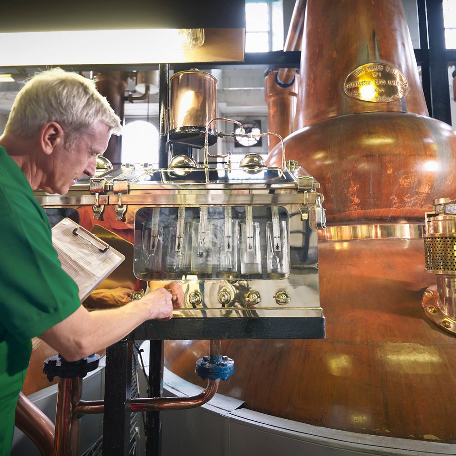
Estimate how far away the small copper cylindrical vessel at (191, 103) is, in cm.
166.0
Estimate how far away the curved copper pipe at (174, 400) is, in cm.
110.9
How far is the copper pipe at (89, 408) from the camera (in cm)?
107.1
